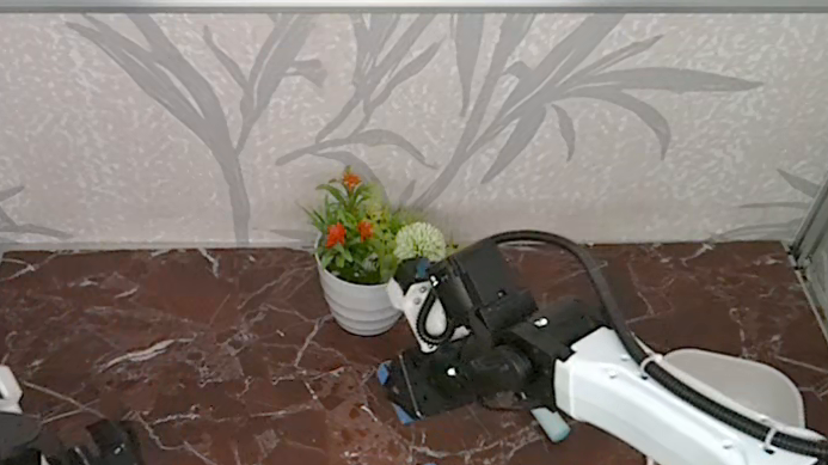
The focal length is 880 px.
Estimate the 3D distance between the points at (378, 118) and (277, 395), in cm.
37.1
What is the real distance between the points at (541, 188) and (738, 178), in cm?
26.5
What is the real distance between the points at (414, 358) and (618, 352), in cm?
22.6
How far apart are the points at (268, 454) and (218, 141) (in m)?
0.41
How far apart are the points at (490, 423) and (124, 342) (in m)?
0.47
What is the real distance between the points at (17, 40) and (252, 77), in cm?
27.3
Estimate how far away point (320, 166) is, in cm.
116.4
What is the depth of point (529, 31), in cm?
102.3
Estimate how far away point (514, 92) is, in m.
1.09
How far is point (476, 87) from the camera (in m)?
1.08
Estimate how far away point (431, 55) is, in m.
1.05
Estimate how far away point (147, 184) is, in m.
1.19
